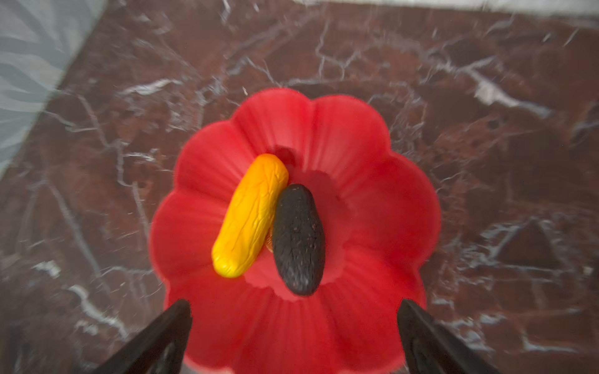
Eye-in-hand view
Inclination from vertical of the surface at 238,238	66°
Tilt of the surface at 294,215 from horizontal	19°
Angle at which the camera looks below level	71°
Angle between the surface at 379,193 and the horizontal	54°
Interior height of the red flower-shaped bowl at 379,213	4.9 cm
